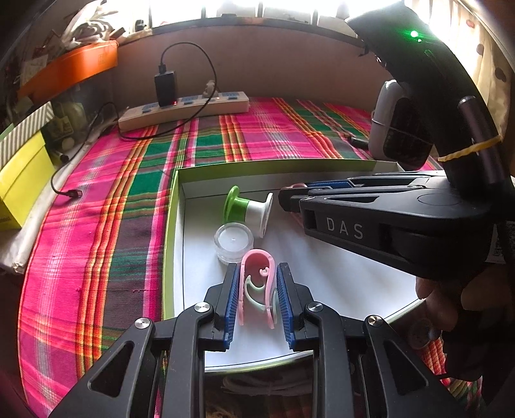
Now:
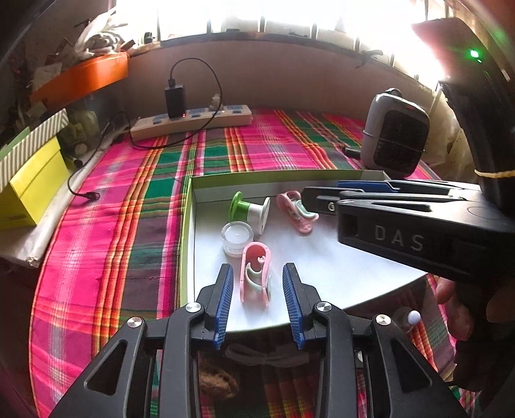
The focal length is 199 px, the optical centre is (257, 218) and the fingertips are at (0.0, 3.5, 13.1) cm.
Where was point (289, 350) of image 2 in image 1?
[297, 378]
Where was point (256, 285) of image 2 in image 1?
[258, 304]
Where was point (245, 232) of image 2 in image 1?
[243, 237]
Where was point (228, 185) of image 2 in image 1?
[221, 177]
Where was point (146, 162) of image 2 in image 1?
[132, 154]
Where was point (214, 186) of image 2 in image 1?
[206, 179]
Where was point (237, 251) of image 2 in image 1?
[234, 260]
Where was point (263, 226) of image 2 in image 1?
[264, 228]
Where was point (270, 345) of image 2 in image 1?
[275, 375]
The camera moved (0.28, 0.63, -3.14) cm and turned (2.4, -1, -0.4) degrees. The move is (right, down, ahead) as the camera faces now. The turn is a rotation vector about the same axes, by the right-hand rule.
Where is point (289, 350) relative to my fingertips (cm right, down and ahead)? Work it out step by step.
In image 1: (297, 378)
Lens distortion: too large to triangulate
Depth ≈ 11.1 cm
Right of the camera ≈ 2.2 cm
Down from the camera ≈ 8.9 cm
From the fingertips = (right, down, depth) - fingertips = (2.2, 8.9, 11.1) - (0.0, 3.5, 13.1) = (2.2, 5.4, -2.0) cm
Would closing now pinch that exact spot? no
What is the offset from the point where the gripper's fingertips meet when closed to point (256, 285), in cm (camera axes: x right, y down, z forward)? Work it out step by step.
In image 1: (258, 304)
Lens distortion: small
Corrected for the turn = (258, 304) rotated by (-2.4, 1, 0.4) degrees = (261, 314)
Disparity in y = 314 - 285 = 29 px
Pixels from centre = 314 - 218 = 96 px
Depth = (focal length × move down - pixels from centre × move ahead) / disparity = (199 × 0.63 - 96 × (-3.14)) / 29 = (125.37 - (-301.44)) / 29 = 426.81 / 29 = 14.7 cm
Right of the camera ≈ -0.1 cm
Down from the camera ≈ 5.2 cm
From the fingertips = (right, down, depth) - fingertips = (-0.1, 5.2, 14.7) - (0.0, 3.5, 13.1) = (-0.1, 1.7, 1.6) cm
Would closing now pinch that exact spot? no
